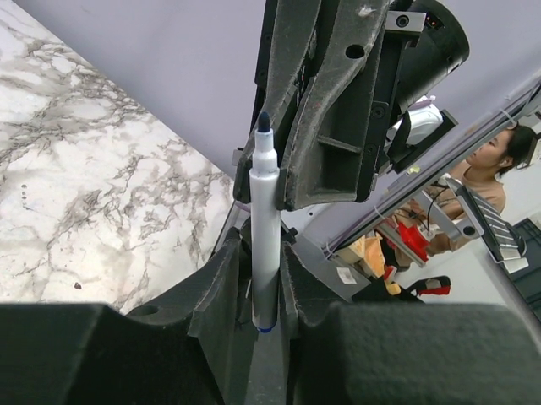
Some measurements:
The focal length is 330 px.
For this image, determine the depth of the pen located at x=265, y=223. Measure in centimetres. Leave out the unit.
10.0

